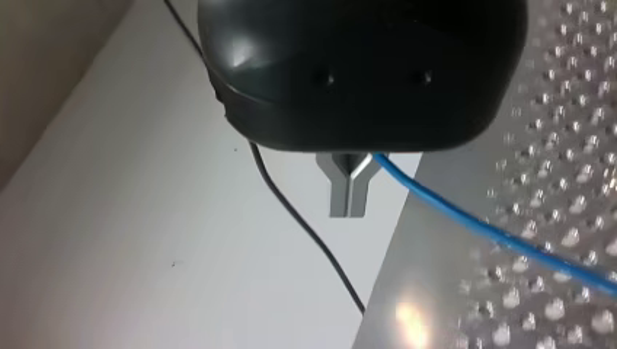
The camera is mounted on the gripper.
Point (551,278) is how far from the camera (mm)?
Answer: 225
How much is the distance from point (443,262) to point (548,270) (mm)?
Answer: 53
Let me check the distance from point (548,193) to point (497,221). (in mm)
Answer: 32
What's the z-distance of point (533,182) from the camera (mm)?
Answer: 254
